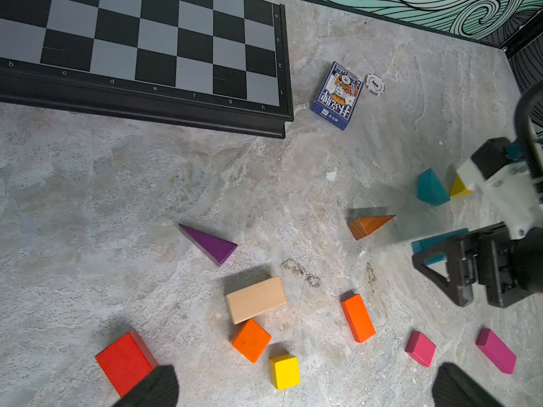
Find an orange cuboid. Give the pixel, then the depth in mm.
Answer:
(357,317), 314 mm

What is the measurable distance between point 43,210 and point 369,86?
1.507ft

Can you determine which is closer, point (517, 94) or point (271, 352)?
point (271, 352)

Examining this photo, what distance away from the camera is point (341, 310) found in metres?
0.325

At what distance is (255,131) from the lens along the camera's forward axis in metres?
0.369

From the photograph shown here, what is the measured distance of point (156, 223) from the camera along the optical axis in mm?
309

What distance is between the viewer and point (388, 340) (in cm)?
32.7

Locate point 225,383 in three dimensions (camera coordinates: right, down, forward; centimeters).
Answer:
(-4.6, 17.2, 27.3)

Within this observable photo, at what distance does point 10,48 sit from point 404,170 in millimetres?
482

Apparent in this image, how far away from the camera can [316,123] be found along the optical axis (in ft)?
1.327

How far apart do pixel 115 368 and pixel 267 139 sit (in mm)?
282

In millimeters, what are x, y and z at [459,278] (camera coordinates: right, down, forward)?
(188, 71, 245)

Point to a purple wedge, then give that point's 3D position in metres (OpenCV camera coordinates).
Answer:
[210, 243], at (-0.061, 0.040, 0.287)

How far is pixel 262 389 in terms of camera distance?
27.8cm

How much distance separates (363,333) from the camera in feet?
1.013

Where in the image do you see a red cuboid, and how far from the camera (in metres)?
[125, 361], 0.238 metres

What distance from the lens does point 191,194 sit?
1.075 feet

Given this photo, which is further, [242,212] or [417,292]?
[417,292]

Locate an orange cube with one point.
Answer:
[250,340]

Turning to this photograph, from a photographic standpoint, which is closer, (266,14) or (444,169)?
(266,14)

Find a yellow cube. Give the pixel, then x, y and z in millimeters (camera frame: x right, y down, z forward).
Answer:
(285, 371), at (15, 160, 266)

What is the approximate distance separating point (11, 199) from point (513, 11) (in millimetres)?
939

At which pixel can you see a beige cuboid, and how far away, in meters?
(255, 299), 0.278 meters
